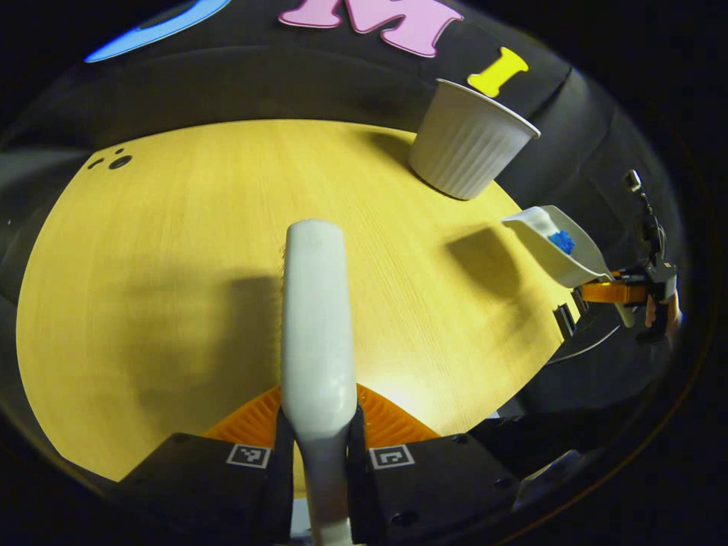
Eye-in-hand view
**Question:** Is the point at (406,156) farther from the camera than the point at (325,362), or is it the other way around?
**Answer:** The point at (406,156).

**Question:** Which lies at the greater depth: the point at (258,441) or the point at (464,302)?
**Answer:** The point at (464,302).

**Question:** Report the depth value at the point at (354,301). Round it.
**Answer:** 24 cm.

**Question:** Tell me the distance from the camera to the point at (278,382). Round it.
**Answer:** 17 cm.

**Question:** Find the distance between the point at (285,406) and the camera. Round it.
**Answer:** 9 cm.

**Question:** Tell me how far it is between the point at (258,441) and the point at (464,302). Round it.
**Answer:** 27 cm.

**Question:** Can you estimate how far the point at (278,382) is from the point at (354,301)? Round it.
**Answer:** 11 cm.

